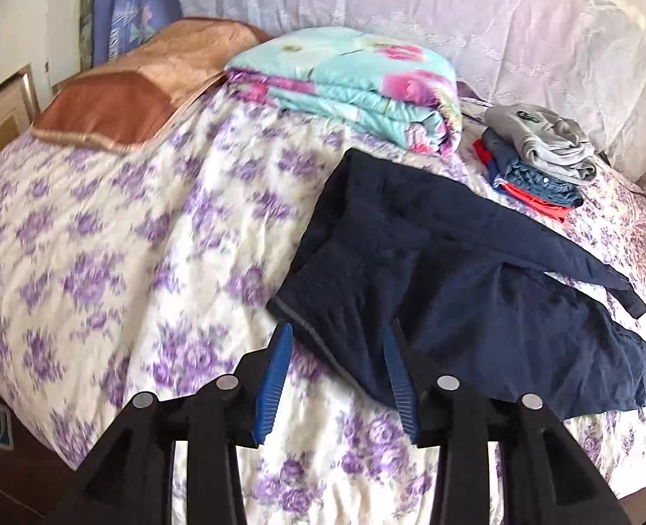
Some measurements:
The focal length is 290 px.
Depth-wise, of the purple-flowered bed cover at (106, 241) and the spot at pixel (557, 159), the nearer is the purple-flowered bed cover at (106, 241).
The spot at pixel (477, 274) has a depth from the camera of 291 mm.
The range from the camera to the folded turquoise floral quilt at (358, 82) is 412 mm.
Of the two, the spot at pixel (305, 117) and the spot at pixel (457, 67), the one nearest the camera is the spot at pixel (305, 117).
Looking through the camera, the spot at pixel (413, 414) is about 67 mm away.
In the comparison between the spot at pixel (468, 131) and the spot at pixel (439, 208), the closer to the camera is the spot at pixel (439, 208).
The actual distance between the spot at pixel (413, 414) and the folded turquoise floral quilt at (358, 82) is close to 487 mm.
